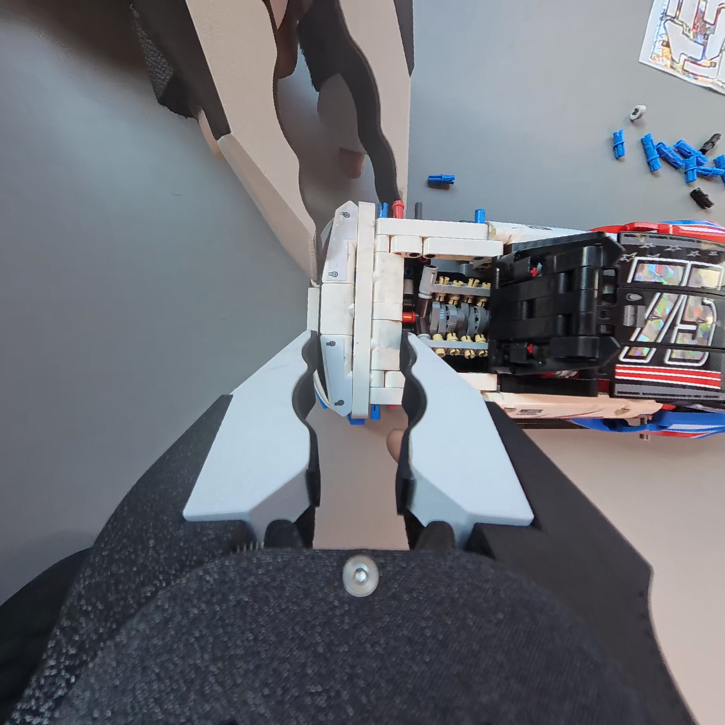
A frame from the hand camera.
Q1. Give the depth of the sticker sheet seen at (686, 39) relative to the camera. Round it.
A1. roughly 21 centimetres

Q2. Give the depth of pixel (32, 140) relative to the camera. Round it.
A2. roughly 16 centimetres

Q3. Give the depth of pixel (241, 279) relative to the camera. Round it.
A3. roughly 18 centimetres

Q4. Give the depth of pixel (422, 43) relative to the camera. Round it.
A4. roughly 19 centimetres

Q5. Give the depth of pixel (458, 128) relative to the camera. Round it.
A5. roughly 19 centimetres

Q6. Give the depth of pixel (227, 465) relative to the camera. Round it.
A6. roughly 7 centimetres

